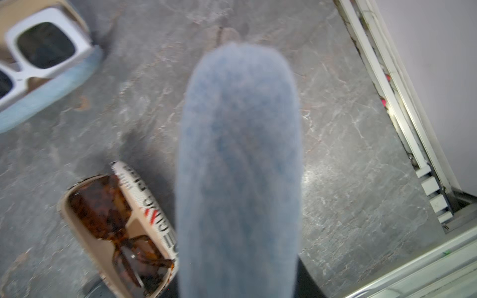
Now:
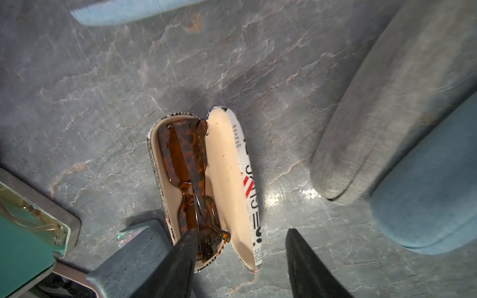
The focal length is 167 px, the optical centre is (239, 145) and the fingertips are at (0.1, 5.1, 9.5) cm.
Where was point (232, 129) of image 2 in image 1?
[123, 177]
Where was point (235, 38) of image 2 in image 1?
[118, 103]
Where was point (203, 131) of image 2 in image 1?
[116, 184]
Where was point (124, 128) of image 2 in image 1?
[53, 206]
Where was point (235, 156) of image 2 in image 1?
[132, 196]
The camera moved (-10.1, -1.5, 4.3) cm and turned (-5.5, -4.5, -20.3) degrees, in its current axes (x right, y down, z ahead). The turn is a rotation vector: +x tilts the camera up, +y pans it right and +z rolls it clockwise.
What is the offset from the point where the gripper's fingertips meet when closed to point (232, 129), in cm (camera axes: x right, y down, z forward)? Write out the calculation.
Same point in image 1: (123, 177)
Lens distortion: small
With the camera's turn undone = (123, 177) rotated by (5.5, 4.5, 20.3) degrees = (141, 122)
Parallax in x = 141 - 232 = -91 px
Pixels from centre = 141 - 239 = -98 px
Depth = (focal length * move right - pixels from centre * move ahead) / parallax = (167 * (-10.1) - (-98) * 4.3) / (-91) = (-1686.7 - (-421.4)) / (-91) = -1265.3 / (-91) = 13.9 cm
Right of the camera = (x - centre x) * depth / focal length = (232 - 239) * 13.9 / 167 = -0.6 cm
Down from the camera = (y - centre y) * depth / focal length = (129 - 145) * 13.9 / 167 = -1.3 cm
From the fingertips = (right, down, depth) - fingertips = (-0.6, -1.3, 13.9) - (0.1, 5.1, 9.5) = (-0.7, -6.4, 4.4) cm
Is that point where the fingertips would close? no
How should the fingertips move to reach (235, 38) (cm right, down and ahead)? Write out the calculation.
Same point in image 1: (118, 103)
Lens distortion: small
With the camera's turn undone = (118, 103) rotated by (5.5, 4.5, 20.3) degrees = (157, 51)
Parallax in x = 157 - 235 = -78 px
Pixels from centre = 157 - 239 = -82 px
Depth = (focal length * move right - pixels from centre * move ahead) / parallax = (167 * (-10.1) - (-82) * 4.3) / (-78) = (-1686.7 - (-352.6)) / (-78) = -1334.1 / (-78) = 17.1 cm
Right of the camera: about -0.4 cm
Down from the camera: about -10.1 cm
From the fingertips = (right, down, depth) - fingertips = (-0.4, -10.1, 17.1) - (0.1, 5.1, 9.5) = (-0.5, -15.2, 7.6) cm
Is that point where the fingertips would close? no
